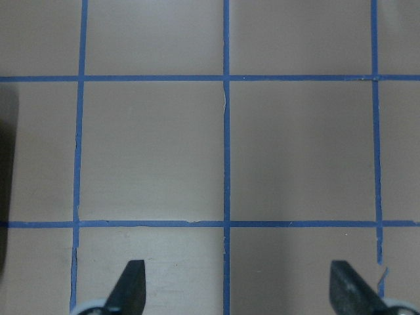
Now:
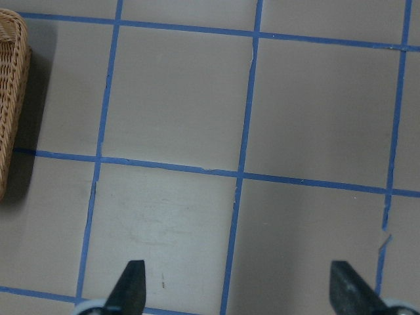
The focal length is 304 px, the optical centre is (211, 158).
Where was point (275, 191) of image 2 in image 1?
[265, 237]
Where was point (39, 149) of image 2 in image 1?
[11, 220]
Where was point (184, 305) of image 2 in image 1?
out of view
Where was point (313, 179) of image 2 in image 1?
[301, 220]
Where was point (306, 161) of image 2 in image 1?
[292, 202]
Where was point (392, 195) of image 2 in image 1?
[383, 227]
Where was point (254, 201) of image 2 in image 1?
[244, 249]
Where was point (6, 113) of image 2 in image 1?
out of view
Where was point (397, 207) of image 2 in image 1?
[388, 239]
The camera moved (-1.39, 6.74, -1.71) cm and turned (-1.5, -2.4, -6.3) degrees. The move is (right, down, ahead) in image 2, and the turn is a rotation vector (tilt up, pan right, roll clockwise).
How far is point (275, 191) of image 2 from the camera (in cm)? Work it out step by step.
Same point in image 1: (265, 237)
Lens distortion: small
With the camera's turn undone = (265, 237) rotated by (1.5, 2.4, 6.3) degrees = (269, 235)
Shift in y = 235 - 191 = 44 px
Pixels from centre = 235 - 158 = 77 px
Depth = (focal length * move down - pixels from centre * move ahead) / shift = (304 * 6.74 - 77 * (-1.71)) / 44 = (2048.96 - (-131.67)) / 44 = 2180.63 / 44 = 49.6 cm
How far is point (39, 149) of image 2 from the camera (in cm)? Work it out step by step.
Same point in image 1: (11, 220)
Lens distortion: small
With the camera's turn undone = (11, 220) rotated by (1.5, 2.4, 6.3) degrees = (25, 189)
Shift in y = 189 - 149 = 40 px
Pixels from centre = 189 - 158 = 31 px
Depth = (focal length * move down - pixels from centre * move ahead) / shift = (304 * 6.74 - 31 * (-1.71)) / 40 = (2048.96 - (-53.01)) / 40 = 2101.97 / 40 = 52.5 cm
